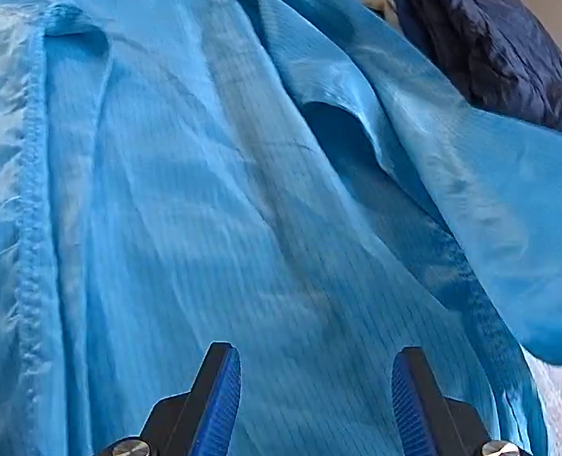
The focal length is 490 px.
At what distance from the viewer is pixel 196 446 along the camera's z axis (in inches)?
3.21

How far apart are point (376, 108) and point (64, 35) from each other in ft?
0.866

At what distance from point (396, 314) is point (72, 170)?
0.698ft

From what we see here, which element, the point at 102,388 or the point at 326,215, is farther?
the point at 326,215

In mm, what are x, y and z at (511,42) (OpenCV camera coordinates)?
(253, -209, 479)

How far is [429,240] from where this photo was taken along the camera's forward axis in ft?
1.162

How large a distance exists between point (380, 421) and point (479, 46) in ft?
1.235

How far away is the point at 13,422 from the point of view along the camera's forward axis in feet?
0.587

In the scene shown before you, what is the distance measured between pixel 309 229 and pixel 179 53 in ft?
0.645

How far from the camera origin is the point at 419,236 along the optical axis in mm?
353

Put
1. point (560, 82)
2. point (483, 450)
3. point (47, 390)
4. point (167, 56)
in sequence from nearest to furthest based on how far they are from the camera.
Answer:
point (483, 450) < point (47, 390) < point (167, 56) < point (560, 82)

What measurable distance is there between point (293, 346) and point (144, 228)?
106mm

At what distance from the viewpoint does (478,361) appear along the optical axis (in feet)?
0.957

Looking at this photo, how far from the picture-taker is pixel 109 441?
19.1cm

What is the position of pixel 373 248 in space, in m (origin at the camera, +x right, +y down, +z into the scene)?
(0.059, 0.013, 0.309)

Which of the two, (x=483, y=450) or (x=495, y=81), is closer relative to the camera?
(x=483, y=450)

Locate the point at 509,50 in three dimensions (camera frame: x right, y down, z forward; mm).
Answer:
(241, -191, 461)

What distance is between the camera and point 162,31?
1.320ft

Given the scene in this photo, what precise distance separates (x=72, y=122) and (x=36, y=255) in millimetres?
108

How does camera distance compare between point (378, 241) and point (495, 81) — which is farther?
point (495, 81)

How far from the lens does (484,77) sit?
1.451 ft

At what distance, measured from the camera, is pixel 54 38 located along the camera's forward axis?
331 mm

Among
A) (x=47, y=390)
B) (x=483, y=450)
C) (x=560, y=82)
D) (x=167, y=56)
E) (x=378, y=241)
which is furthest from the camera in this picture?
(x=560, y=82)
